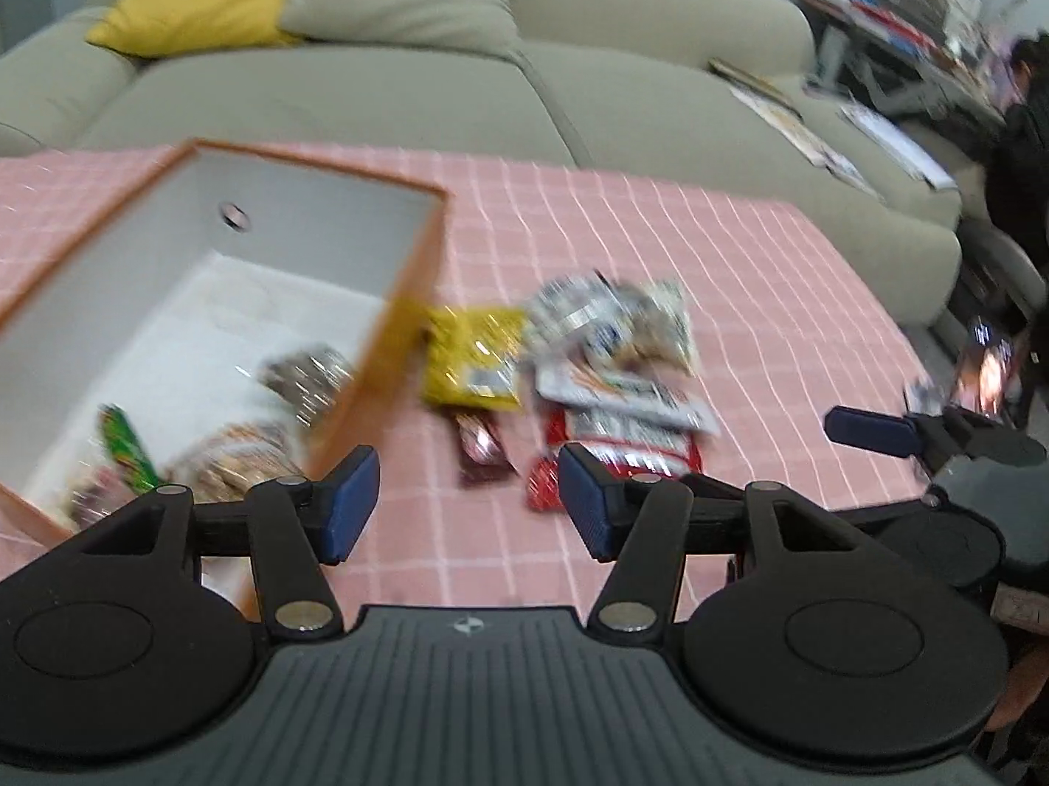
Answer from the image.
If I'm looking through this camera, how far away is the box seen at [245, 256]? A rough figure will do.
approx. 0.43 m
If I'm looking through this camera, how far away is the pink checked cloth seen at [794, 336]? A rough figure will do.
approx. 0.47 m
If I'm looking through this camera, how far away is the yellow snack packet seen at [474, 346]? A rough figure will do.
approx. 0.37 m
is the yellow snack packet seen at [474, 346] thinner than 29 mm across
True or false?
false
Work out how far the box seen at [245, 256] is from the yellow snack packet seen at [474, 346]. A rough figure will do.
approx. 0.21 m
